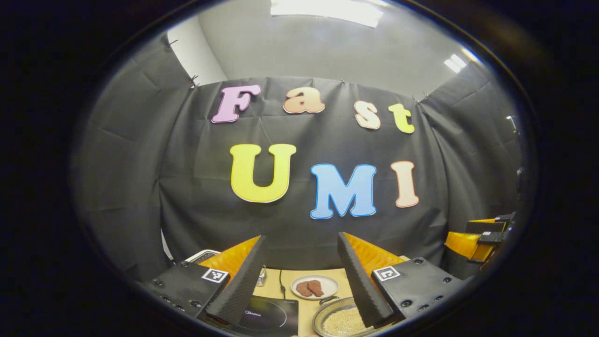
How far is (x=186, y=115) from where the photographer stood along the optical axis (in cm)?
79.4

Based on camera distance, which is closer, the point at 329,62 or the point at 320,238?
the point at 320,238

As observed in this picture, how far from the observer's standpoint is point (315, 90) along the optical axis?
924 mm

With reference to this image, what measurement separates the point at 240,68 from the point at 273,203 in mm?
3305

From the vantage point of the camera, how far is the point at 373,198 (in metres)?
0.71

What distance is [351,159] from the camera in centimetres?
77.6

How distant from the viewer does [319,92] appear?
36.08 inches

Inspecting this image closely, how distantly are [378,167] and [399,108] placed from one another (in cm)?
68.4

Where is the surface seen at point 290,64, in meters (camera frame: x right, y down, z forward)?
(-0.156, -2.258, 2.151)

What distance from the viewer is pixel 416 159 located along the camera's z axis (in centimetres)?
77.7

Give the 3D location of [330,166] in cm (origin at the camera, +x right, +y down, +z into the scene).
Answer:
(15.9, -2.3, 75.2)

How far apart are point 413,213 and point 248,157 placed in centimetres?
104.7

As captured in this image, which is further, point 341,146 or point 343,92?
point 343,92

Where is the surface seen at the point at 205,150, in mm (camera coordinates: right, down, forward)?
(-543, -131, 742)

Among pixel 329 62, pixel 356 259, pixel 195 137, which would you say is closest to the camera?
pixel 356 259

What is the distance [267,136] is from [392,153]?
2.475 feet

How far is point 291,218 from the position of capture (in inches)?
27.41

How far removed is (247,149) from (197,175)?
34.8cm

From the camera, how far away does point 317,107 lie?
0.87m

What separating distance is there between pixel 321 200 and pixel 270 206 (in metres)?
0.25

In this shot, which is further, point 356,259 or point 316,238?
point 316,238

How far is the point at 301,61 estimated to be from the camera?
2040 millimetres

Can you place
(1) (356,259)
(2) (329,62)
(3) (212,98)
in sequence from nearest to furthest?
(1) (356,259)
(3) (212,98)
(2) (329,62)
